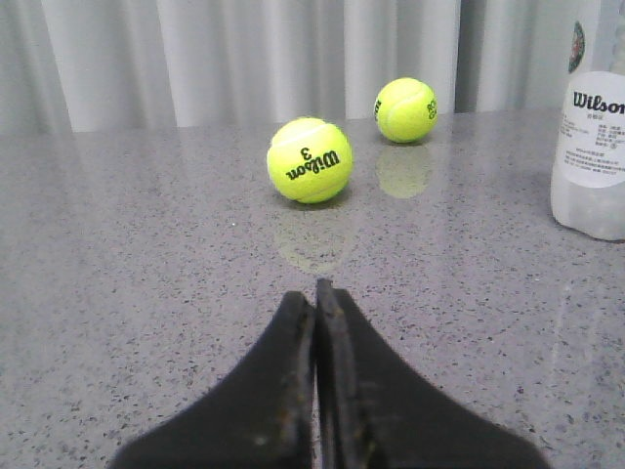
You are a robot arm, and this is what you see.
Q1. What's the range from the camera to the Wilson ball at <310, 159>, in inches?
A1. 14 inches

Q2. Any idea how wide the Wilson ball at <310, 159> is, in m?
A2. 0.07 meters

